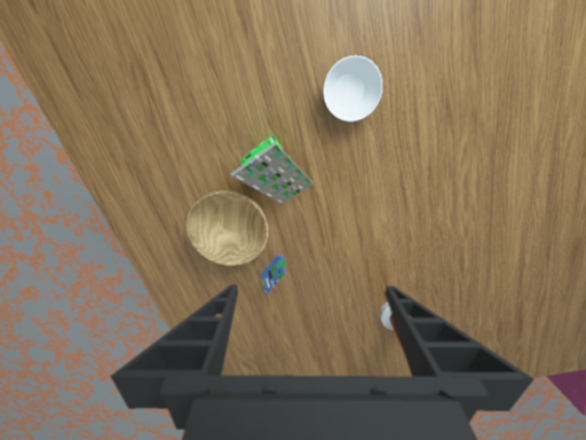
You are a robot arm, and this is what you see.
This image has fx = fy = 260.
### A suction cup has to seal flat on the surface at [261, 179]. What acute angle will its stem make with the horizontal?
37°

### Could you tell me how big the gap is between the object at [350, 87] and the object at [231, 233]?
21.5 centimetres

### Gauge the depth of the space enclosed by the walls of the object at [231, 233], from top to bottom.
7.2 centimetres

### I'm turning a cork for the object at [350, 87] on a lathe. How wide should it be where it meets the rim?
9.8 centimetres

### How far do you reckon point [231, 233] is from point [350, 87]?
38.4 centimetres

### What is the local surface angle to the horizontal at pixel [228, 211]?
0°

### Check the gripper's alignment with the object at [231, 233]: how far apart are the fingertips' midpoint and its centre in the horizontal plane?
19.1 centimetres

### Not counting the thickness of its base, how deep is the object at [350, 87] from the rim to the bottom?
3.6 centimetres

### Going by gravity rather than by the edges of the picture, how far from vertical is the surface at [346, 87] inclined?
90°

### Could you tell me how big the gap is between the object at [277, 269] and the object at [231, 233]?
7.2 centimetres

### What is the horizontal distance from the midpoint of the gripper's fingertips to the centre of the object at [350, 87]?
15.1 centimetres

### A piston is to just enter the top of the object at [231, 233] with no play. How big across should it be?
15.5 centimetres

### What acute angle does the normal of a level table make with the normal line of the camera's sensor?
23°

